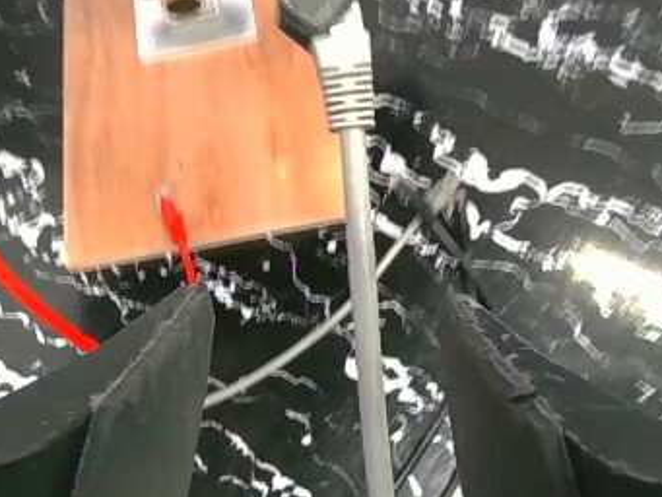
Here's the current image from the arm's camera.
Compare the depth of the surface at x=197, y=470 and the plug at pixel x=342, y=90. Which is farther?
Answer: The surface at x=197, y=470
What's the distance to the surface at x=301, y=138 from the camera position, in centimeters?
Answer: 57 cm
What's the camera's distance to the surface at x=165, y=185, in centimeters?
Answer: 57 cm
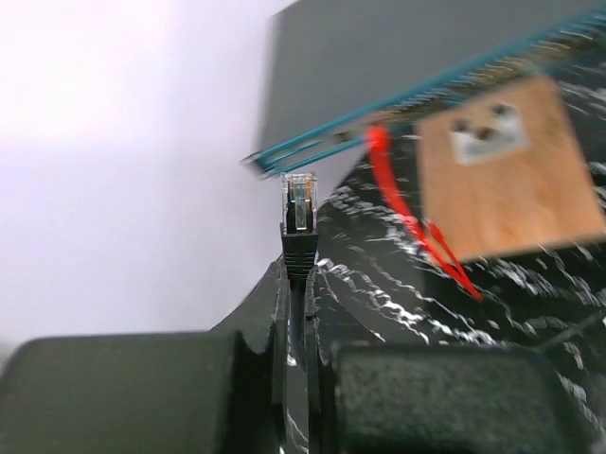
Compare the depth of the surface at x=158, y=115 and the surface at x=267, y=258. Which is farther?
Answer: The surface at x=267, y=258
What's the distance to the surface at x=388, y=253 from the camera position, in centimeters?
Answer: 63 cm
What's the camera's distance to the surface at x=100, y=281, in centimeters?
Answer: 60 cm
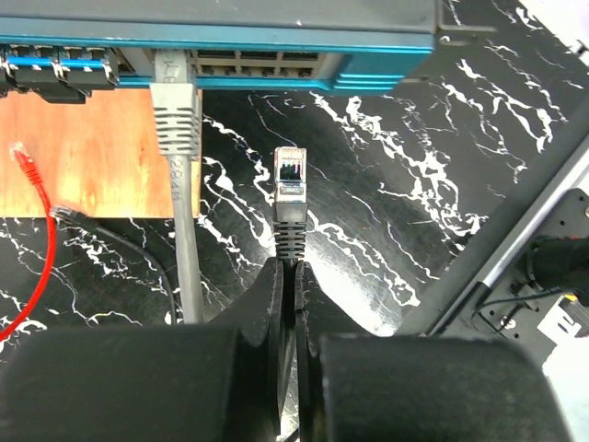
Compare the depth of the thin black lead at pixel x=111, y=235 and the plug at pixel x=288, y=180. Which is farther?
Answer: The thin black lead
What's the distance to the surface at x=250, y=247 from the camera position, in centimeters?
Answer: 40 cm
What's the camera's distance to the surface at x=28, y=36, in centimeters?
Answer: 10 cm
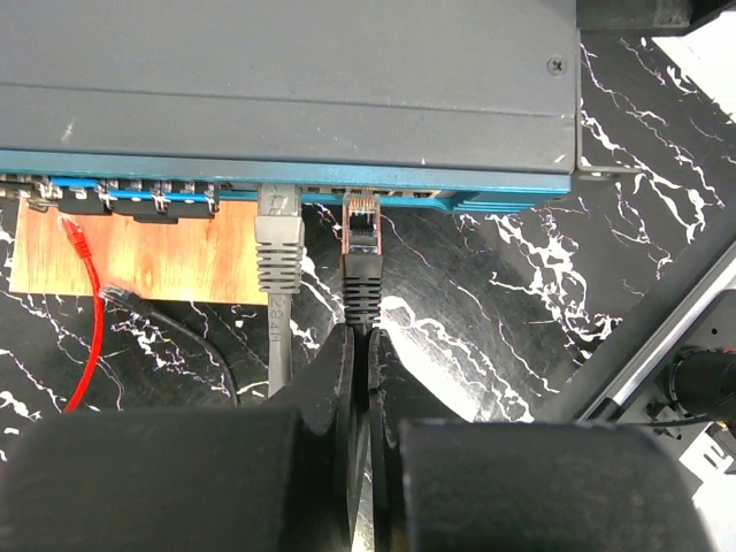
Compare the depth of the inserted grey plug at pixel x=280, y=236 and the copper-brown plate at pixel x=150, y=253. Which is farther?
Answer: The copper-brown plate
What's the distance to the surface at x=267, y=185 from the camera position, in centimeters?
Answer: 13 cm
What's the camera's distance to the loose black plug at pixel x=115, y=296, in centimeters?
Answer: 37 cm
